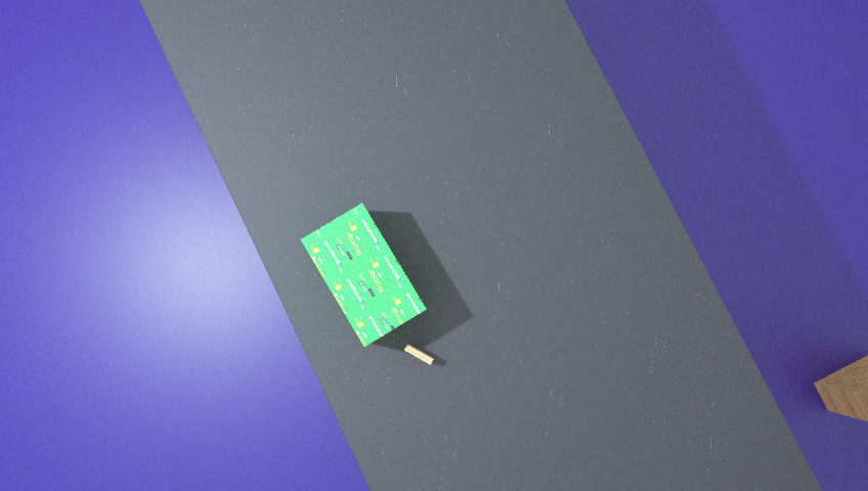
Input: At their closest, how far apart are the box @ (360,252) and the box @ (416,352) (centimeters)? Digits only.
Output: 3.7
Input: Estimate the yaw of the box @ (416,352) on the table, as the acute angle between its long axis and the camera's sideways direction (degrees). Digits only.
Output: 29
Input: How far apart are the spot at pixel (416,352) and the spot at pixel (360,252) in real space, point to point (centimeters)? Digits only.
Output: 21.1
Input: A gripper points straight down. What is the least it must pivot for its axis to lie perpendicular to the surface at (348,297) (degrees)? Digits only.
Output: 0
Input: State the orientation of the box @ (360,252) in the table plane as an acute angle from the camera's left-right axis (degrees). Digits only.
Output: 59
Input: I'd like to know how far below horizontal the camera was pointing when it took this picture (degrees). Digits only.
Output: 85
